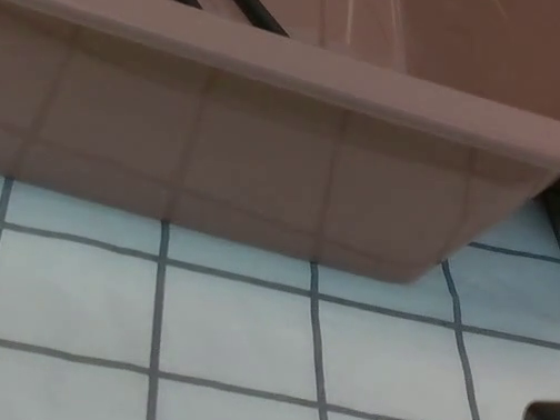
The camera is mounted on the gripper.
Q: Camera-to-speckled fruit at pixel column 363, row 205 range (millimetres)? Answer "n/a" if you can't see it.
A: n/a
Q: Camera-to-box at pixel column 197, row 115 range (millimetres)? Answer "n/a" if you can't see it.
A: 250mm
Q: Okay, the point at column 315, row 21 versus the point at column 157, row 96: which one's closer to the camera?
A: the point at column 157, row 96
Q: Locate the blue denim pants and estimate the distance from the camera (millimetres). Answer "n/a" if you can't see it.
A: n/a
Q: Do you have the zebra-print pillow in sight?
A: no
